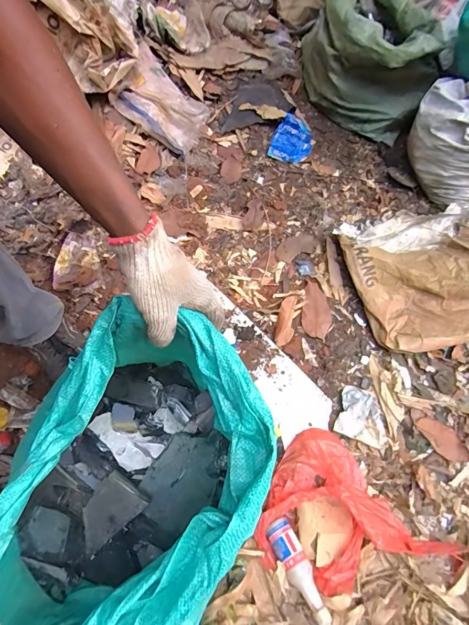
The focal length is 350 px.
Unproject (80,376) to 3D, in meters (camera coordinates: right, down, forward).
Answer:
(-0.178, 0.072, 0.403)

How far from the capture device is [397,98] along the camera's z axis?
1008 mm

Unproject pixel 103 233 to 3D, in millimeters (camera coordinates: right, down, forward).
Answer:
(-347, -211, 906)

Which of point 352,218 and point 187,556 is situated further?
point 352,218

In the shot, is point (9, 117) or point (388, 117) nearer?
point (9, 117)

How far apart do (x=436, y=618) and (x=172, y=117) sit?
48.21 inches

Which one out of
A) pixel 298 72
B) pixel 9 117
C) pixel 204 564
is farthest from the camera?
pixel 298 72

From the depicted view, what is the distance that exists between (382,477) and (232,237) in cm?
64.2

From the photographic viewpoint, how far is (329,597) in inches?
24.11

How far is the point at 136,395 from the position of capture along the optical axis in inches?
21.43

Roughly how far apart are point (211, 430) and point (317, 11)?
141.5 centimetres

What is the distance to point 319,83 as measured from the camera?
111.0cm

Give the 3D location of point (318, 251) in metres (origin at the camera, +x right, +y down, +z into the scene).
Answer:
(0.225, -0.167, 0.956)

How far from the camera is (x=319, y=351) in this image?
0.847 meters

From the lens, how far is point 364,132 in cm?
111.7

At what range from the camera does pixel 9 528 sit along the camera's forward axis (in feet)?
1.258

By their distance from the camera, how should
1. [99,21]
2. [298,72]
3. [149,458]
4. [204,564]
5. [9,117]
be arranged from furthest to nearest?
1. [298,72]
2. [99,21]
3. [149,458]
4. [204,564]
5. [9,117]

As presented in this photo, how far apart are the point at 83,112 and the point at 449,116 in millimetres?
926

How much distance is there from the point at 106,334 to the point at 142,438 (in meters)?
0.221

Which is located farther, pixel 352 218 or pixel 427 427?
pixel 352 218

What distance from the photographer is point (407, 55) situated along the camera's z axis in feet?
2.848

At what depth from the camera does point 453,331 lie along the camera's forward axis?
83.5 centimetres

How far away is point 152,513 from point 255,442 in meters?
0.239
